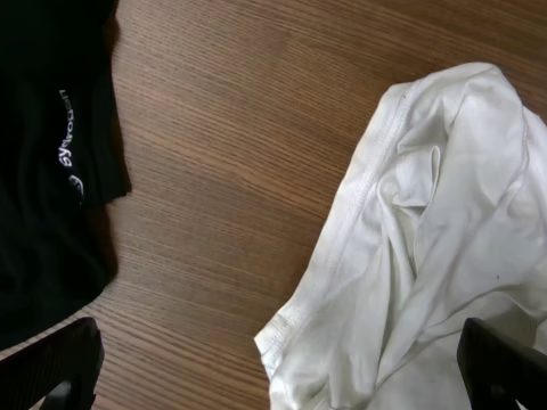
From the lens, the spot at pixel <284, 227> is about 255 millimetres away.
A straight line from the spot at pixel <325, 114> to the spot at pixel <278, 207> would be 69 millimetres long.
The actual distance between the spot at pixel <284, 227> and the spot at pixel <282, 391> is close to 113 millimetres.
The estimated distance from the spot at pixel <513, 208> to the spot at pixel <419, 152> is 64 millimetres.
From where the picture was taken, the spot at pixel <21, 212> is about 240 millimetres away.
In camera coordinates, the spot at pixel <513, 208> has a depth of 213 millimetres.
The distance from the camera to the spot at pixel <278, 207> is 252 millimetres.
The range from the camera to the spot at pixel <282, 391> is 253 millimetres.
